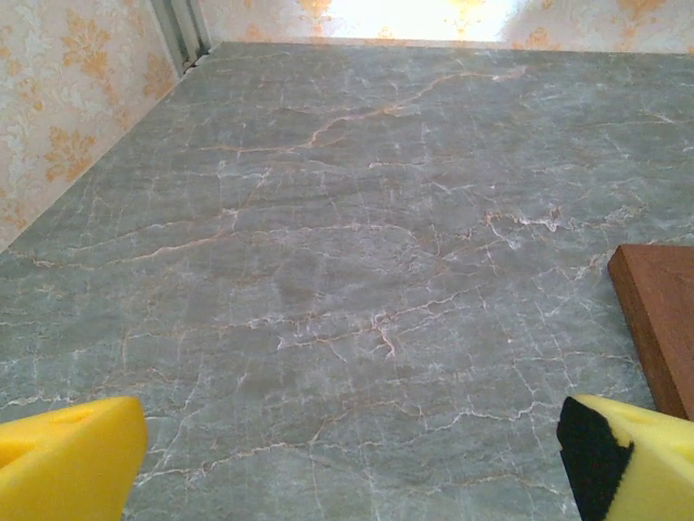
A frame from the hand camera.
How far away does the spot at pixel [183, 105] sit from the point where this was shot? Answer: About 343 mm
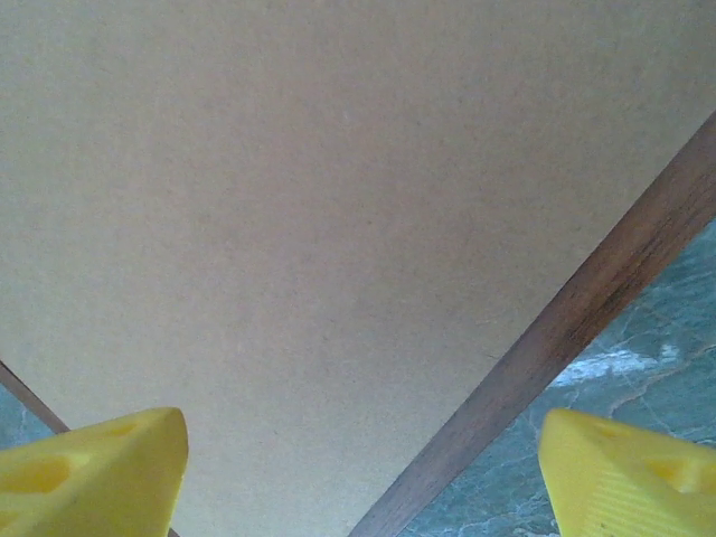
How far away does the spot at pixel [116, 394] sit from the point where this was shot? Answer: About 222 mm
